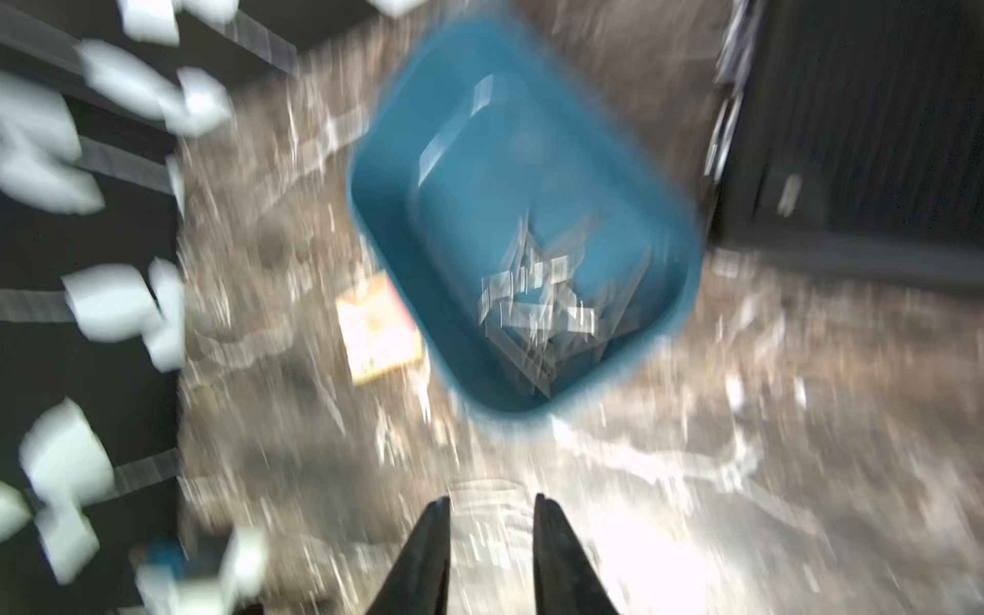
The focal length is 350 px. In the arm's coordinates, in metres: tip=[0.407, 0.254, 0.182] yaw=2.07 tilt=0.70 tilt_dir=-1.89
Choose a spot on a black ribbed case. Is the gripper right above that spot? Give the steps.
Black ribbed case: pixel (852, 134)
Where the gripper would land: (609, 401)
Gap right in the picture ~ 0.107 m
Gap up in the picture ~ 0.123 m
Picture right, in the arm's axes = (cos(yaw), sin(yaw)) = (cos(2.07), sin(2.07)) = (-0.479, 0.878)
Picture up, in the arm's axes = (-sin(yaw), cos(yaw)) = (-0.878, -0.479)
Move = gap right * picture right + gap up * picture up = 0.107 * (-0.479, 0.878) + 0.123 * (-0.878, -0.479) = (-0.159, 0.035) m
New position = tip + move = (0.407, 0.254) + (-0.159, 0.035) = (0.248, 0.289) m
Length of the move = sqrt((-0.159)**2 + 0.035**2) = 0.163 m
Lined up (within 0.02 m)? 0.163 >= 0.02, so no
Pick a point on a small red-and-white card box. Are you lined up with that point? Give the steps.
Small red-and-white card box: pixel (378, 329)
Where the gripper would land: (609, 401)
Gap right in the picture ~ -0.200 m
Gap up in the picture ~ 0.044 m
Picture right, in the arm's axes = (cos(yaw), sin(yaw)) = (cos(2.07), sin(2.07)) = (-0.479, 0.878)
Picture up, in the arm's axes = (-sin(yaw), cos(yaw)) = (-0.878, -0.479)
Move = gap right * picture right + gap up * picture up = -0.200 * (-0.479, 0.878) + 0.044 * (-0.878, -0.479) = (0.057, -0.197) m
New position = tip + move = (0.407, 0.254) + (0.057, -0.197) = (0.464, 0.057) m
Length of the move = sqrt(0.057**2 + (-0.197)**2) = 0.205 m
Lined up (within 0.02 m)? 0.205 >= 0.02, so no
